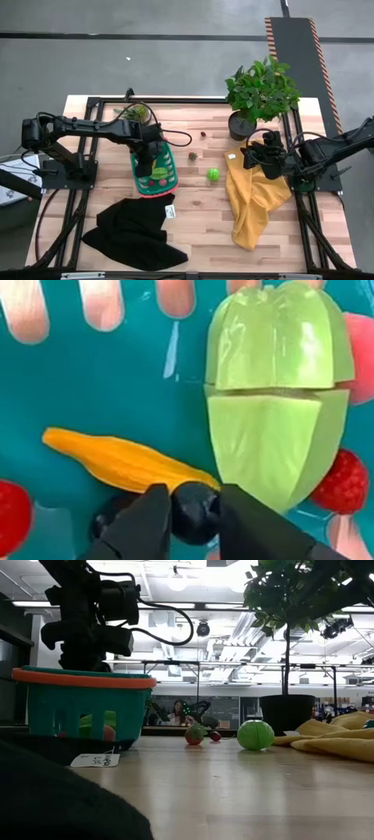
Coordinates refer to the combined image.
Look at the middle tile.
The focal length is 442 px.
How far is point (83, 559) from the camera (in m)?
0.067
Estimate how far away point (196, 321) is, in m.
0.160
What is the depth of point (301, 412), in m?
0.127
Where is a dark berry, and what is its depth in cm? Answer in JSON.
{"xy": [194, 508], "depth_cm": 10.6}
